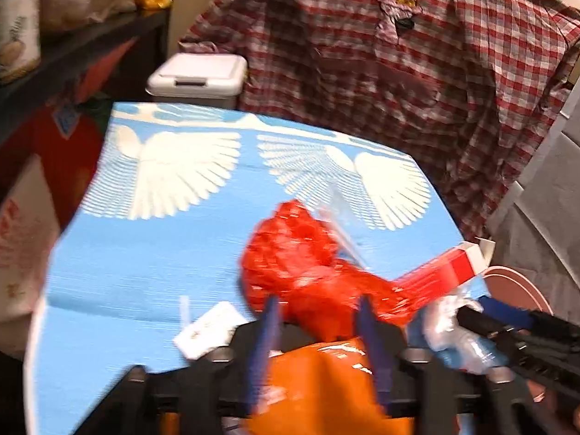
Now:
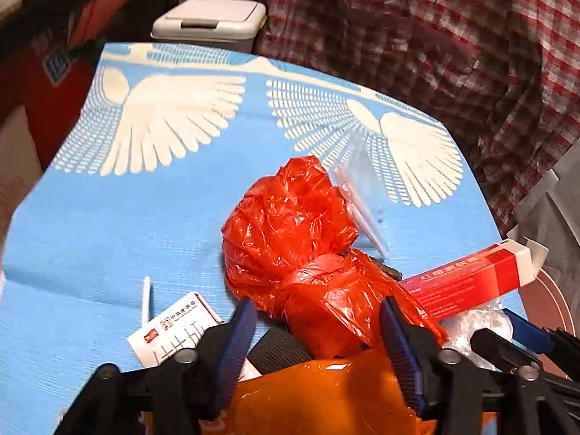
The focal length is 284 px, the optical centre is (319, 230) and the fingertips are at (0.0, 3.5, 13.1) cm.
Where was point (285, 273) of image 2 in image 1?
[289, 281]
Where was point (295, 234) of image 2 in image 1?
[293, 254]
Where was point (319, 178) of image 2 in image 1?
[306, 214]
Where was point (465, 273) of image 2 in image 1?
[429, 271]
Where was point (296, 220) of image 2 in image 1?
[292, 244]
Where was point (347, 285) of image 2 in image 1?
[336, 285]
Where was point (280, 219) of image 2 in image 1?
[280, 245]
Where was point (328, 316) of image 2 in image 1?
[323, 307]
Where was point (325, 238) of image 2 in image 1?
[315, 254]
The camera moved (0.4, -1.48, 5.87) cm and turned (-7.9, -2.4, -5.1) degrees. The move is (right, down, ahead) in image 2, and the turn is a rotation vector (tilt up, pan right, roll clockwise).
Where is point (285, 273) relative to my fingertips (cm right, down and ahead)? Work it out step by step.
In image 1: (289, 281)
Lens distortion: small
Without the rotation = (289, 281) rotated by (7.9, 2.4, 5.1) degrees = (299, 239)
Parallax in y = 239 - 273 = -34 px
Pixels from centre = 239 - 230 = 9 px
Depth = (focal length * move down - pixels from centre * move ahead) / parallax = (284 * (-1.48) - 9 * 5.87) / (-34) = (-420.32 - 52.83) / (-34) = -473.15 / (-34) = 13.9 cm
Right of the camera = (x - centre x) * depth / focal length = (285 - 319) * 13.9 / 284 = -1.7 cm
Down from the camera = (y - centre y) * depth / focal length = (273 - 230) * 13.9 / 284 = 2.1 cm
From the fingertips = (right, down, depth) - fingertips = (-1.7, 2.1, 13.9) - (0.0, 3.5, 13.1) = (-1.7, -1.4, 0.8) cm
Between the fingers? maybe
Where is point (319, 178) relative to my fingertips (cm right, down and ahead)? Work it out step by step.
In image 1: (306, 214)
Lens distortion: small
Without the rotation = (306, 214) rotated by (7.9, 2.4, 5.1) degrees = (321, 174)
Parallax in y = 174 - 178 = -4 px, too small to triangulate
Estimated depth ~ 14.7 cm
Right of the camera = (x - centre x) * depth / focal length = (319 - 319) * 14.7 / 284 = 0.0 cm
Down from the camera = (y - centre y) * depth / focal length = (178 - 230) * 14.7 / 284 = -2.7 cm
From the fingertips = (right, down, depth) - fingertips = (0.0, -2.7, 14.7) - (0.0, 3.5, 13.1) = (0.0, -6.2, 1.6) cm
Between the fingers? no
